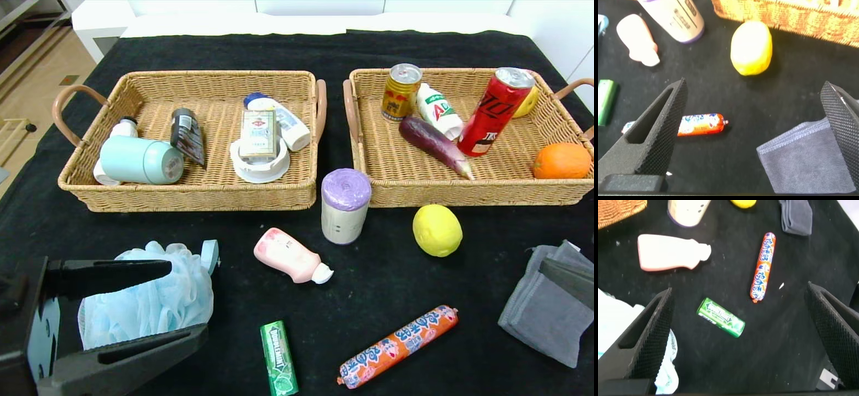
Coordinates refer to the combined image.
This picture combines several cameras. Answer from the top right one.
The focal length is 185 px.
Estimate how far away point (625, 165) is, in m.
0.069
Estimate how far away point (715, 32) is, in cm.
32.8
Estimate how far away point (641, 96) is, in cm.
32.6
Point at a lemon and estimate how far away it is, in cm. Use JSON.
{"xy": [752, 47], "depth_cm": 25.0}
